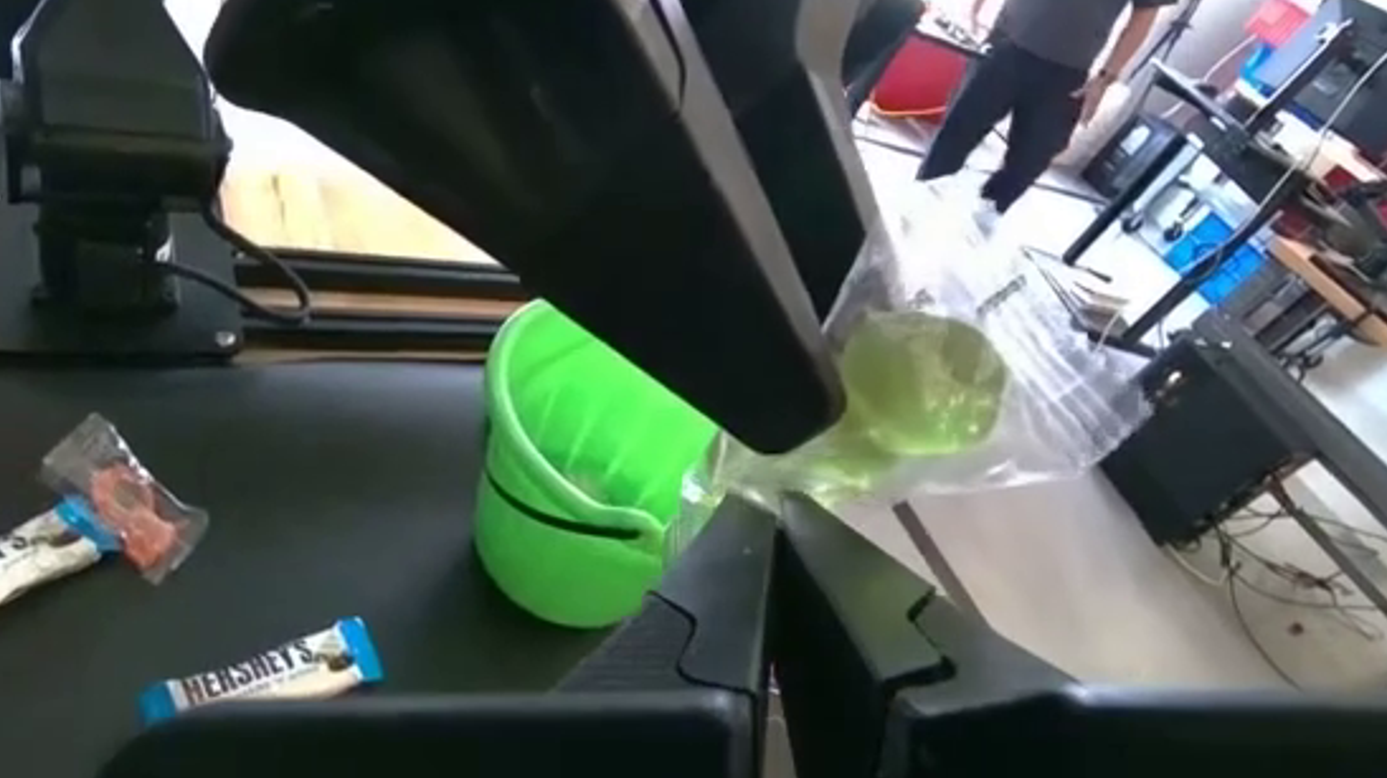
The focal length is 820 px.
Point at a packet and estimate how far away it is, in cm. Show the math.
Location: (92, 470)
Opposite edges: (64, 439), (186, 554)
Span in pixels = √((186 - 64)² + (554 - 439)²) = 168 px
Real span ≈ 7.5 cm
Depth = focal length × real span / span in pixels = 820 × 7.5 / 168 = 36.6 cm
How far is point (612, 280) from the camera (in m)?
0.09
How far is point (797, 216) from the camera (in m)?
0.12
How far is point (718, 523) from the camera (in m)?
0.09
